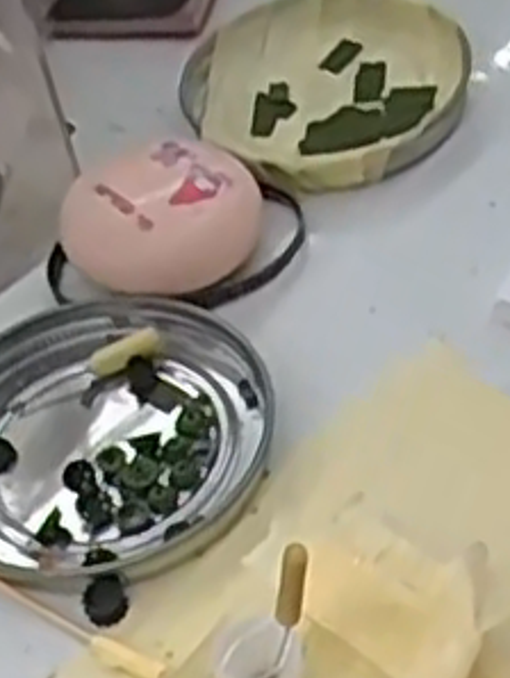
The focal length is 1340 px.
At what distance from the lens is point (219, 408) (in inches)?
12.22

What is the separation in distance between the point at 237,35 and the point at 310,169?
7.0 centimetres

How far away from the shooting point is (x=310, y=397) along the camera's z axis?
12.23 inches

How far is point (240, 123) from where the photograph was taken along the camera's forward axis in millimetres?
385

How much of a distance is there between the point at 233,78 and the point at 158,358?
0.353 feet

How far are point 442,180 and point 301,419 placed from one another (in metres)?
0.086

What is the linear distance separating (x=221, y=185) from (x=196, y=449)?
0.070 meters

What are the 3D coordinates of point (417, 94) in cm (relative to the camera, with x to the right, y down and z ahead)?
(4.6, -6.8, 37.9)

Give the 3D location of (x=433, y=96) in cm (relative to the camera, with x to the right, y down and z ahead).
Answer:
(5.0, -6.7, 37.6)

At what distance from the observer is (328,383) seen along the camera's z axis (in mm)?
313

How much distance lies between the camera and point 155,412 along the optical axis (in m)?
0.314

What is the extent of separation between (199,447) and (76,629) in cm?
5.1

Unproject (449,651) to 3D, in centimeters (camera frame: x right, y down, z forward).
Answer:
(3.3, 5.3, 22.0)

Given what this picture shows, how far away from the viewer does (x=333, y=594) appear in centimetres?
23.3

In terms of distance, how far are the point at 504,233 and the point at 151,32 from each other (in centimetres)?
13.7

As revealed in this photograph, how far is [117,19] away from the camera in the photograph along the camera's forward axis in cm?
41.8

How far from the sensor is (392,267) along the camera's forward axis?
335mm

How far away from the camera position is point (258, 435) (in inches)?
11.94
